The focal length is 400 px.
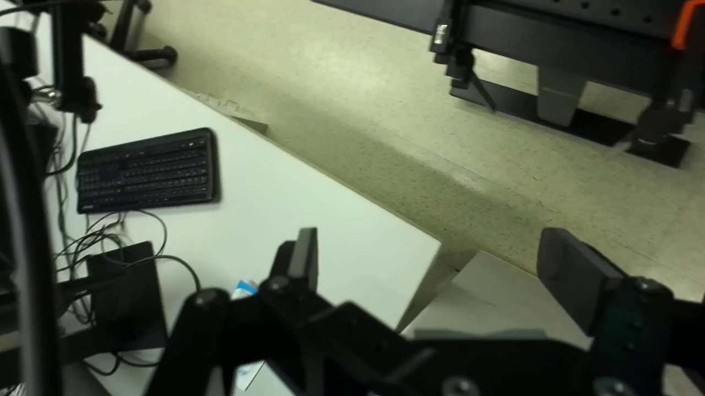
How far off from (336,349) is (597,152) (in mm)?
1344

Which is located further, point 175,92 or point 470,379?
point 175,92

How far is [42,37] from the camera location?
3.636ft

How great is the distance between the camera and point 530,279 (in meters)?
1.240

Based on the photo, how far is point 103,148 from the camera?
39.16 inches

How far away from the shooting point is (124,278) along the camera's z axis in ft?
3.208

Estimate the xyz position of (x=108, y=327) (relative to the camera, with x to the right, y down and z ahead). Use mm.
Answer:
(-576, 301, 951)

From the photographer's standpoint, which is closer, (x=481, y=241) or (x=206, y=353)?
(x=206, y=353)

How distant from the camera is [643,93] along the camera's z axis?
1.221 ft

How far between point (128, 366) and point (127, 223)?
13.88 inches

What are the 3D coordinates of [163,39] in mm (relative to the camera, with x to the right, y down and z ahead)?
(-996, -838, 2115)

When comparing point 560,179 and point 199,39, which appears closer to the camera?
point 560,179

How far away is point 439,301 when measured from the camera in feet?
2.447

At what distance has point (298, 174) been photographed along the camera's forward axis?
76.1cm

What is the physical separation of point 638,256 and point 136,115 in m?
1.395

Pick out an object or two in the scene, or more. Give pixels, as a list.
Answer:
- packet [242, 291]
- thick black cable-like curve [31, 231]

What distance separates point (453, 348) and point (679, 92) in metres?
0.350

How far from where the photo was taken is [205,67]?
201.9 cm
